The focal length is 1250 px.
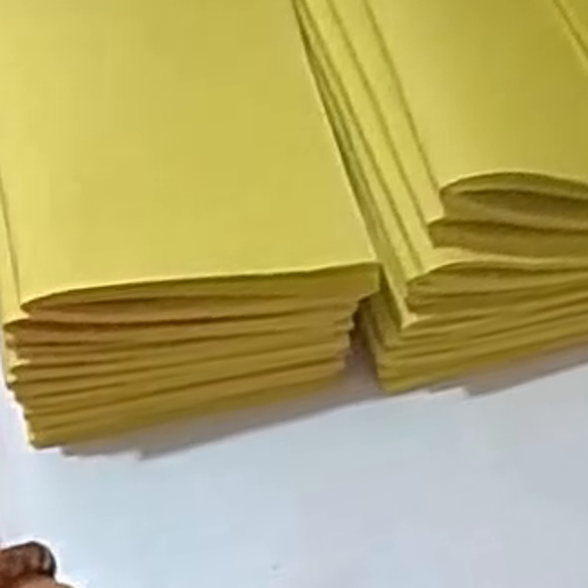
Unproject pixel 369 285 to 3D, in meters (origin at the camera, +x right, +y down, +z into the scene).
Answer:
(0.025, -0.002, 0.410)

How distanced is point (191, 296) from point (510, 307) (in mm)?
120

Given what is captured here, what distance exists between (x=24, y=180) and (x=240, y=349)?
125 millimetres

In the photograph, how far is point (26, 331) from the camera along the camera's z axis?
1.280 feet

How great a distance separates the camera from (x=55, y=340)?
39.7 cm

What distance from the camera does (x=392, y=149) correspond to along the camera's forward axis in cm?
41.7

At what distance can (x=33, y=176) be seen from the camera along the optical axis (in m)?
0.490

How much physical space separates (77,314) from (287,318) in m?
0.074

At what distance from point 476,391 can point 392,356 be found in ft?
0.142

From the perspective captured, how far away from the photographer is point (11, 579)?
0.287 meters

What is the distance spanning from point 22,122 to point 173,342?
121mm

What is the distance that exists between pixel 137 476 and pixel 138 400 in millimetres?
32

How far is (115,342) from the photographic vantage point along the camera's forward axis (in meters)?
0.406

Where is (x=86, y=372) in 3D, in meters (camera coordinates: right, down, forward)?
(-0.071, 0.027, 0.420)

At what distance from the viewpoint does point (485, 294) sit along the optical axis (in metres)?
0.432

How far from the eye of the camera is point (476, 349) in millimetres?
459

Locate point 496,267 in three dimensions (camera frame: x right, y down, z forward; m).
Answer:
(0.067, -0.008, 0.418)

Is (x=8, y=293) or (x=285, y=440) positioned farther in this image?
(x=285, y=440)

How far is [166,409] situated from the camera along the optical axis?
17.77 inches
